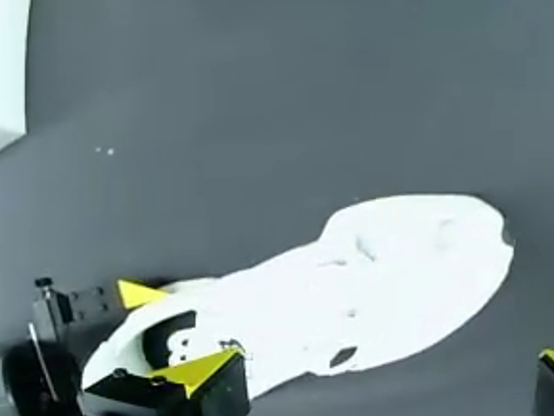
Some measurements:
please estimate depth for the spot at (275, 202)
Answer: about 306 millimetres
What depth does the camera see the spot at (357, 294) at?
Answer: about 233 millimetres
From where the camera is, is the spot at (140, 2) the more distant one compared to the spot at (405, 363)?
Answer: yep
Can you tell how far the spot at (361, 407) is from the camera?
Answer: about 290 millimetres
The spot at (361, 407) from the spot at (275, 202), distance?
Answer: about 174 millimetres
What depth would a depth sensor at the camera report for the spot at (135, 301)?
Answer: about 280 millimetres
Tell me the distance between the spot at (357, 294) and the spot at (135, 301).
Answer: about 161 millimetres
